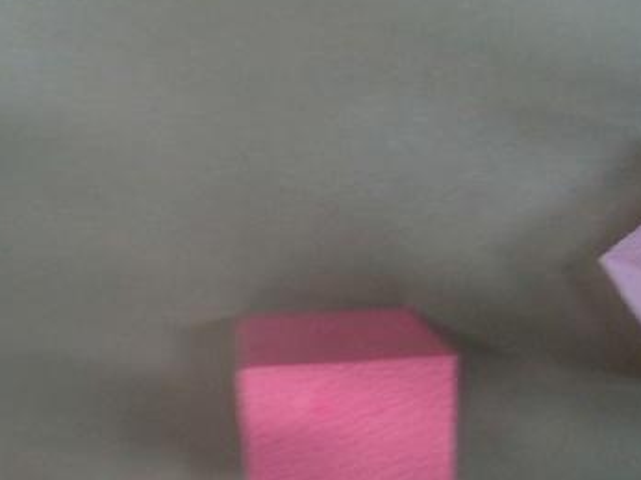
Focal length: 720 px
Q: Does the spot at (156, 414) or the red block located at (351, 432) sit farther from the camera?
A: The farther one is the spot at (156, 414).
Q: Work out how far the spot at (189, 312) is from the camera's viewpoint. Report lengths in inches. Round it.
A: Somewhere near 10 inches.
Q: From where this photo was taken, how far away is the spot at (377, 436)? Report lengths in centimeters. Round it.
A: 19 centimeters from the camera.
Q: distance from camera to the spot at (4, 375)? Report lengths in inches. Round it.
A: Depth: 9 inches.
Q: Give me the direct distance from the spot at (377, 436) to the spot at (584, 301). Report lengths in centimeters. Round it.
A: Best guess: 11 centimeters.
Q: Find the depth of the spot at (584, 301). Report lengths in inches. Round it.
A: Somewhere near 10 inches.
